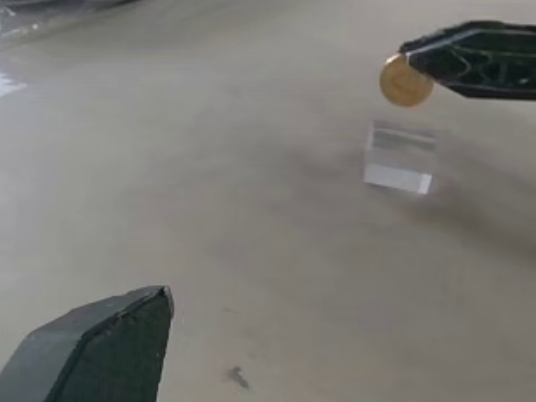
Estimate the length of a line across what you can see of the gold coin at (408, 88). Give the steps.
Actual span ≈ 2.2 cm
Edges: (385, 68), (422, 100)
Apparent span = sqrt((422 - 385)^2 + (100 - 68)^2) = 49 px
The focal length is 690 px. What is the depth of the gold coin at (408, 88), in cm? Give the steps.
Depth = focal length * actual span / apparent span = 690 * 2.2 / 49 = 31.0 cm
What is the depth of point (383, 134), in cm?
35.1
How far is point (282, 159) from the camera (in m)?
0.31
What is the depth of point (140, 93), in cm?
33.5
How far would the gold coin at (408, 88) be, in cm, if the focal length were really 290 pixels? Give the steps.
Depth = focal length * actual span / apparent span = 290 * 2.2 / 49 = 13.0 cm
